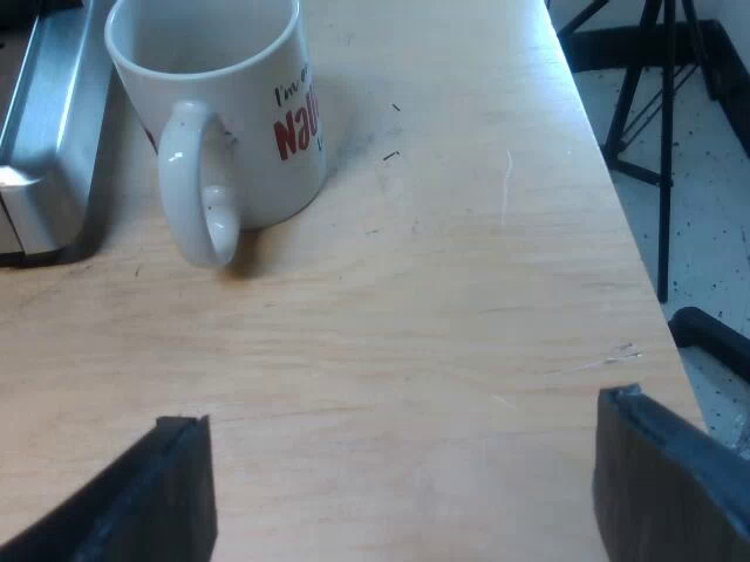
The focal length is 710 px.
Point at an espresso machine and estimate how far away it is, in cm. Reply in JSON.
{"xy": [47, 129], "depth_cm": 33.1}
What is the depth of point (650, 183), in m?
1.395
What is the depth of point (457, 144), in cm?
38.9
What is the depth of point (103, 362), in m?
0.321
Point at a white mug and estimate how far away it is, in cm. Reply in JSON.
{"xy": [223, 111], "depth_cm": 29.4}
